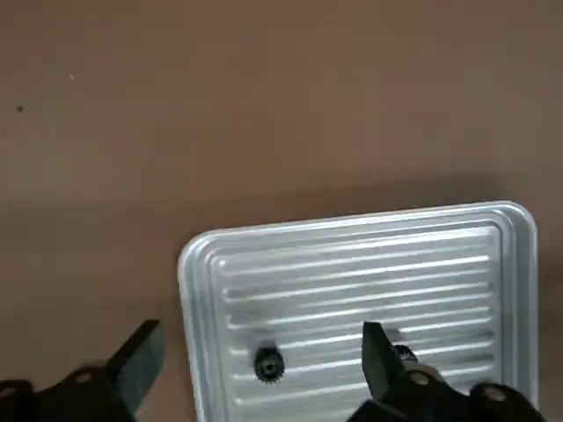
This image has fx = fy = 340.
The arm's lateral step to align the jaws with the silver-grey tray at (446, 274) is 13.0 cm right.
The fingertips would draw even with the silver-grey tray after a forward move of 10.4 cm.
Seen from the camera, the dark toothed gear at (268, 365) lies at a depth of 24.8 cm.
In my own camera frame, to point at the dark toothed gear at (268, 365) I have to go down.
